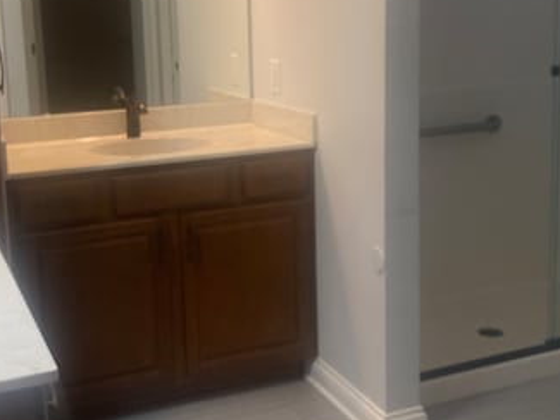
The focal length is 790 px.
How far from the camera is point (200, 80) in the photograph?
303 cm

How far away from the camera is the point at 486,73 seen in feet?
11.1

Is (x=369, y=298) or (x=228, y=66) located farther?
(x=228, y=66)

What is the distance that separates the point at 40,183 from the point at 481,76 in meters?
1.93

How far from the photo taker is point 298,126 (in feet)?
9.00

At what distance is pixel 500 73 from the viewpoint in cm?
340

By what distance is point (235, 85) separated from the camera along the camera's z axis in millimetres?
3083

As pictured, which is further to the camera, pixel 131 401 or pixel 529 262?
pixel 529 262

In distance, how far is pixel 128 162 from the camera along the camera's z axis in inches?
96.4

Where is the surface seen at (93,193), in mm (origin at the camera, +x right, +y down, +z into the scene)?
(-576, -51, 2433)

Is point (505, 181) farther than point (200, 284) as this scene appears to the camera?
Yes

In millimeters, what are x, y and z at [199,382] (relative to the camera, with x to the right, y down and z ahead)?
(-275, 579, 2724)

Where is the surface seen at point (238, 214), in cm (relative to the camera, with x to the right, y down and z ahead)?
(-14, 1, 265)

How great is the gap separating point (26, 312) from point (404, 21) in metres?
1.38

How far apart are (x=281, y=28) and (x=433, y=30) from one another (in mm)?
791

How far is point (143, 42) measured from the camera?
2941 mm

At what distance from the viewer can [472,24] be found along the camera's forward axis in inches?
130

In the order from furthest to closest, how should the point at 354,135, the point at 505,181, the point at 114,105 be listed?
1. the point at 505,181
2. the point at 114,105
3. the point at 354,135

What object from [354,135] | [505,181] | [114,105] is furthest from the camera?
[505,181]

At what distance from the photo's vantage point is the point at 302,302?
2.81m

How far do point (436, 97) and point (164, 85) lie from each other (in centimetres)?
115

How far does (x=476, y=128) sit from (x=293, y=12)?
3.65 ft

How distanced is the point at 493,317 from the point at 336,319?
955 mm
